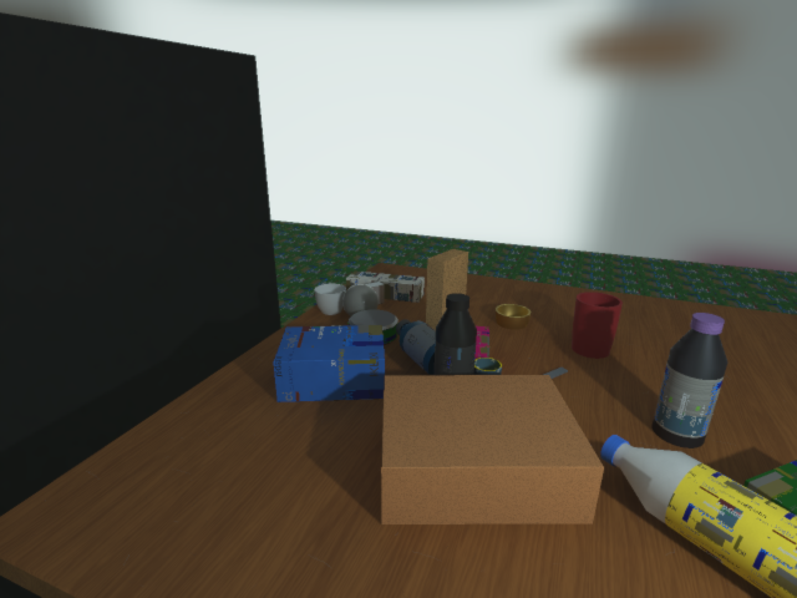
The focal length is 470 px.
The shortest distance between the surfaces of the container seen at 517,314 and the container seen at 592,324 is 8.6 centimeters.
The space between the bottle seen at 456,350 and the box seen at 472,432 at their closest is 3.5 centimeters.
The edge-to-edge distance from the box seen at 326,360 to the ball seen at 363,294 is 13.4 centimeters.
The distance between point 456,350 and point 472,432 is 14.8 centimeters.
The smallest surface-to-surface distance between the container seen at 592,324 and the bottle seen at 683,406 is 15.7 centimeters.
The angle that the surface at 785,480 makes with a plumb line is 90°.
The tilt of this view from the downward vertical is 68°.
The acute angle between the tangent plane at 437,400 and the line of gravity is 90°.
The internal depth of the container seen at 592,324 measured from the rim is 8.7 centimeters.
